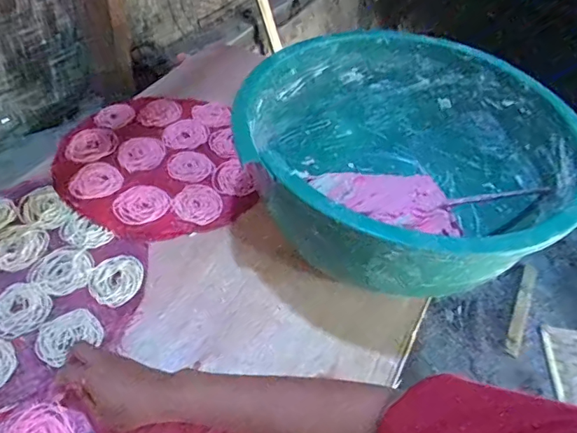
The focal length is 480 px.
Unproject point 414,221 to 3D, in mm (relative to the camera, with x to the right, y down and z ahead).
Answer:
(168, 7, 645)

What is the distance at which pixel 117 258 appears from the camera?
685 millimetres

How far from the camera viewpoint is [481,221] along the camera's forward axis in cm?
75.6

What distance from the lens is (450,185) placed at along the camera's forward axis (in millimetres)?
839

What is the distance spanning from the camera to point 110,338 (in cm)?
60.8

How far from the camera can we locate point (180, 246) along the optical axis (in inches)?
28.12

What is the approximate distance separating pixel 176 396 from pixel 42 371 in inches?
7.58

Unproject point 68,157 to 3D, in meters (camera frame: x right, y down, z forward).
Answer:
(-0.370, -0.100, 0.814)

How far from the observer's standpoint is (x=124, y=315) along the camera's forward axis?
0.632 m

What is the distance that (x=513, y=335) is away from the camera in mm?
1767

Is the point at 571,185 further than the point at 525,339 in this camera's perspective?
No

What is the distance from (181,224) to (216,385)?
0.304 metres

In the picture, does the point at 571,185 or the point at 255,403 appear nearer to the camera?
the point at 255,403

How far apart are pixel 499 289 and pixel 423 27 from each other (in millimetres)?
1427

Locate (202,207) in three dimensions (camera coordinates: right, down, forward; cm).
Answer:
(-13.5, -1.4, 76.4)

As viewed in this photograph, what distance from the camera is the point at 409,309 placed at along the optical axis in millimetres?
665

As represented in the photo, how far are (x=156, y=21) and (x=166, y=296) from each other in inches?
31.27

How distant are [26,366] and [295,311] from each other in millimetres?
335

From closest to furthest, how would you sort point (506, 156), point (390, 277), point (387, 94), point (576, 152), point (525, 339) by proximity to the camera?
1. point (390, 277)
2. point (576, 152)
3. point (506, 156)
4. point (387, 94)
5. point (525, 339)

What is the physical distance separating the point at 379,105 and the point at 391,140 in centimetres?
6.6

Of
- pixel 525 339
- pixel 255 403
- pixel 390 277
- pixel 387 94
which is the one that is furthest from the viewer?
pixel 525 339

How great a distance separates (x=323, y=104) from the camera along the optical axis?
0.832 m

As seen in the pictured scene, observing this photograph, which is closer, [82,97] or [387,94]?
[387,94]
